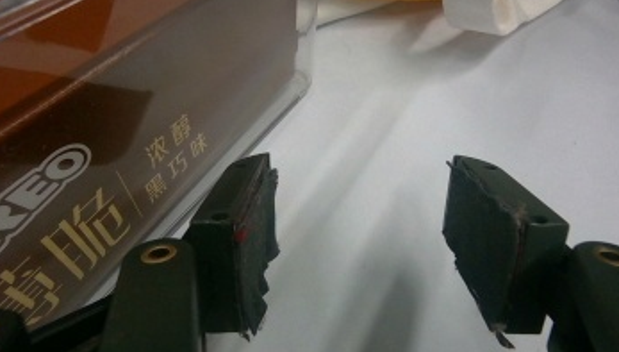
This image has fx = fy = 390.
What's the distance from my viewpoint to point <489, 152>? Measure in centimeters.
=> 15.1 cm
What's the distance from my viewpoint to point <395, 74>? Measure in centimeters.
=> 17.5 cm
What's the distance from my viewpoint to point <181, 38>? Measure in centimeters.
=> 9.3 cm
